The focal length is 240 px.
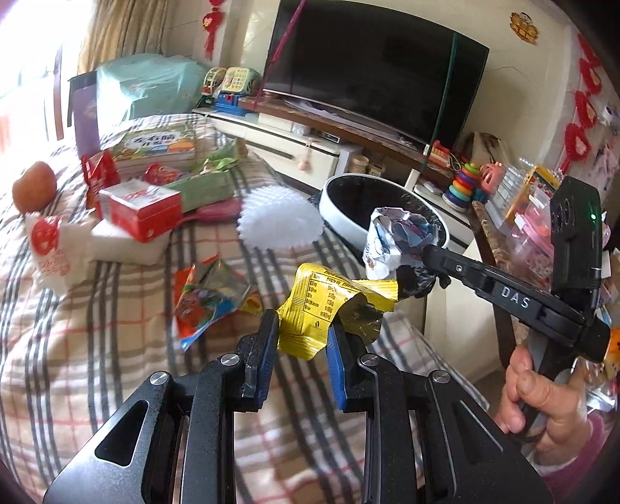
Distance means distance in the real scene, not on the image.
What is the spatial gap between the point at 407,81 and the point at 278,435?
1.359 meters

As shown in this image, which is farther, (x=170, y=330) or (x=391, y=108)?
(x=391, y=108)

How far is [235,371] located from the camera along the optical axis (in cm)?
7.1

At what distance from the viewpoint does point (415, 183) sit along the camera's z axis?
1.045 metres

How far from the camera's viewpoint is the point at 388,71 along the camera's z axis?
2.942 feet

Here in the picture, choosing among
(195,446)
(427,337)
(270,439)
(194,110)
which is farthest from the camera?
(194,110)

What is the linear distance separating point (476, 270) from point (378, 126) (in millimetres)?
1255

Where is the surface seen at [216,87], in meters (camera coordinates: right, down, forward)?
(-0.585, -1.190, 1.325)

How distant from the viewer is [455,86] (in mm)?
733

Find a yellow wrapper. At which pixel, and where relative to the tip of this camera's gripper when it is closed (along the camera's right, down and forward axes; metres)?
(329, 306), offset (0.014, -0.012, -0.027)

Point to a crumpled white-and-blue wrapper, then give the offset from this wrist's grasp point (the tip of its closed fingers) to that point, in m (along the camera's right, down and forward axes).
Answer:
[395, 240], offset (0.074, -0.045, 0.040)

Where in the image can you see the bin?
[333, 190]

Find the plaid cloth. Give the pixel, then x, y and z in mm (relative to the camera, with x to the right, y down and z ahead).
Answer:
(116, 368), at (-132, 82, 121)

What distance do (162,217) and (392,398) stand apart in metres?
0.196

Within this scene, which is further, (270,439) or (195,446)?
(270,439)

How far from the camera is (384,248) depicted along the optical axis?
0.577ft

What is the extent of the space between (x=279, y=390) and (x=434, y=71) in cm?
134.0

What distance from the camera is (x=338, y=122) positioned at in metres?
1.077

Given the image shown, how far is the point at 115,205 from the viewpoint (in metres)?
0.163

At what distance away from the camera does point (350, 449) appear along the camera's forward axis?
12.1cm

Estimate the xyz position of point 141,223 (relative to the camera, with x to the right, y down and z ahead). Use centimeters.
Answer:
(-12.1, -2.5, 15.5)
